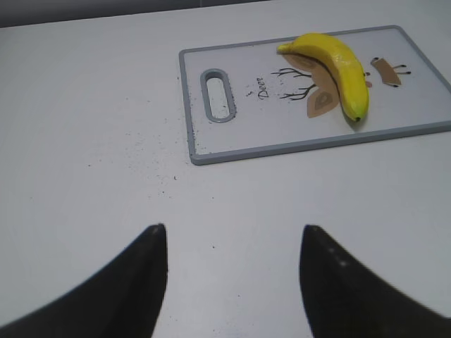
[request] what move, relative to the hand itself, reaches the banana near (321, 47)
Report lengths in cm. Positive means right and up and forward.
[reply] [12.9, 4.8, 41.4]
[request] how much distance between gripper fingers and the cutting board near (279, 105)
Report lengths in cm.
[reply] 37.0
